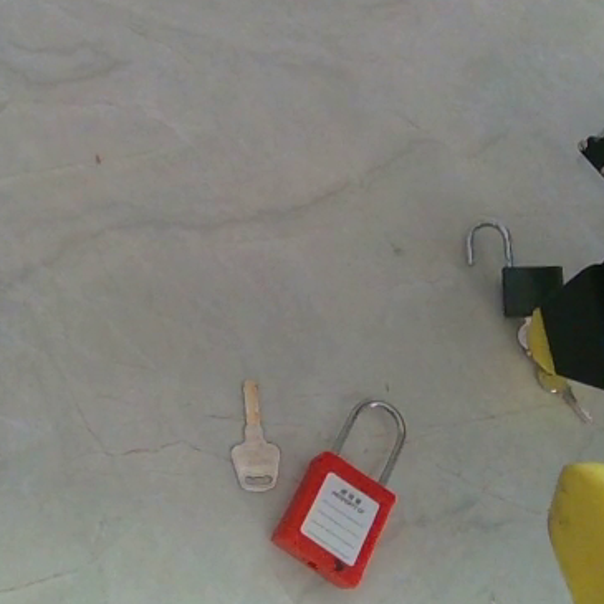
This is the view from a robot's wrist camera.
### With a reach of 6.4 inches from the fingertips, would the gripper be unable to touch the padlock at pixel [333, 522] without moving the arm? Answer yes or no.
yes

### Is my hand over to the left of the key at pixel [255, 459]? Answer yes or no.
yes

